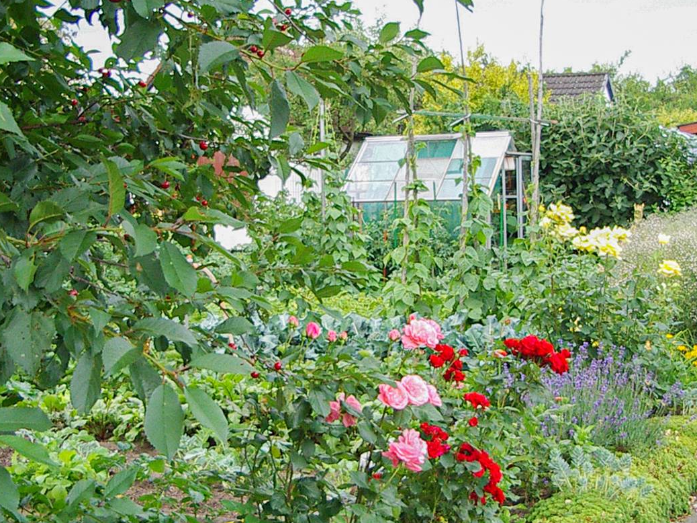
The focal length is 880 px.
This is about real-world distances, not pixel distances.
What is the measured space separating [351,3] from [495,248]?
4.56 meters

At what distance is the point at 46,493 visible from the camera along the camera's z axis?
10.6 feet

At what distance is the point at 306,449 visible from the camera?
8.24ft

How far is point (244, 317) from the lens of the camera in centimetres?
145

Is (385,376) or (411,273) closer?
(385,376)

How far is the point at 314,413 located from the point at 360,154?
11721 millimetres

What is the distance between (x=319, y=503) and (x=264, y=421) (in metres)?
0.31

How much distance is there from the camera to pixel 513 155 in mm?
13927

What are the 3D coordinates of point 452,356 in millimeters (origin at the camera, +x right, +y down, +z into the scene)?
(355, 324, 3034)

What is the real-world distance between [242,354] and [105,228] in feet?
3.35

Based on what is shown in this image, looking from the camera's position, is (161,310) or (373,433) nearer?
(161,310)

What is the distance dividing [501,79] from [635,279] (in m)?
16.8

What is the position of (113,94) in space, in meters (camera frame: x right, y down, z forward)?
(-0.63, -0.45, 2.31)

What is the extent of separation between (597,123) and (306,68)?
13503 millimetres

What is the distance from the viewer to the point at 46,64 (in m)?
2.04

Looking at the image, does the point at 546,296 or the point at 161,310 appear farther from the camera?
the point at 546,296

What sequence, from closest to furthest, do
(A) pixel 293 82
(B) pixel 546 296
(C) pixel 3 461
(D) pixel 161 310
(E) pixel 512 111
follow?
(A) pixel 293 82
(D) pixel 161 310
(C) pixel 3 461
(B) pixel 546 296
(E) pixel 512 111

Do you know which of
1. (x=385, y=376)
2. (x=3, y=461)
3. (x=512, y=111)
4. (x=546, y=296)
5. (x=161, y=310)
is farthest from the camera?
(x=512, y=111)

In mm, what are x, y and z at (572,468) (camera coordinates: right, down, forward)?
(1084, 1002, 4358)

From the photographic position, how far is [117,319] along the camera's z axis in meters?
1.16

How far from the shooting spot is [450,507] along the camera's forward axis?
9.85 feet

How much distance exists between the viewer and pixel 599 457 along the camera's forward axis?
4401 mm

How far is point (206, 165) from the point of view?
2029 mm
